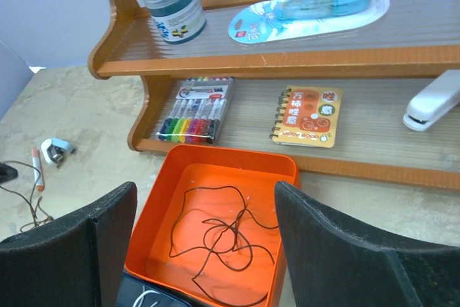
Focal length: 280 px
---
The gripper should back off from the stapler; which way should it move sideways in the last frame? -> left
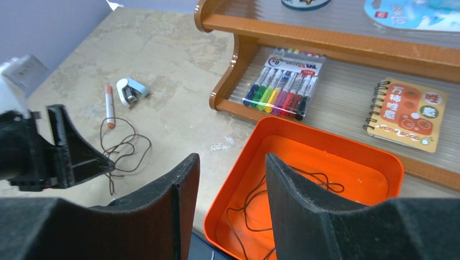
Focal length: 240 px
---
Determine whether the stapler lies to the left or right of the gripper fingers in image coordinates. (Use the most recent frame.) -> left
